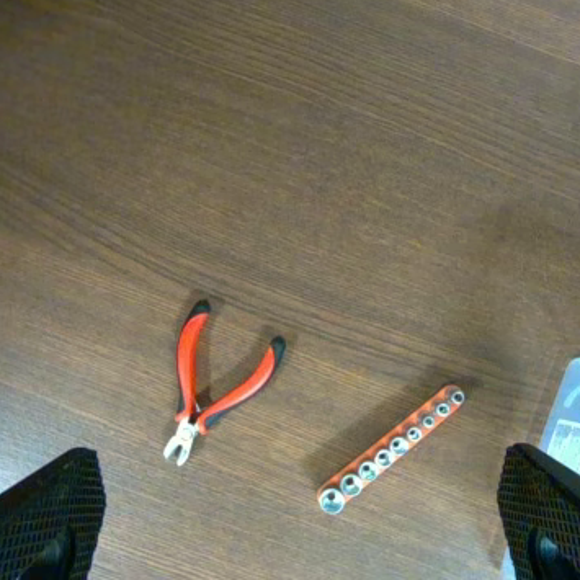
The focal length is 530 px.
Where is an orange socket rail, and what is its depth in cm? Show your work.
Location: (389, 450)
Opposite edges: (320, 507), (458, 389)
Apparent size = sqrt((458 - 320)**2 + (507 - 389)**2) = 182 px
True size ~ 12.3 cm
Distance = focal length * true size / apparent size = 530 * 12.3 / 182 = 35.8 cm
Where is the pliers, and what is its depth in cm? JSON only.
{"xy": [193, 419], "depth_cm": 36.0}
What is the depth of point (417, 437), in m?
0.36
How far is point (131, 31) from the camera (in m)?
0.41
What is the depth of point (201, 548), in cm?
35.5
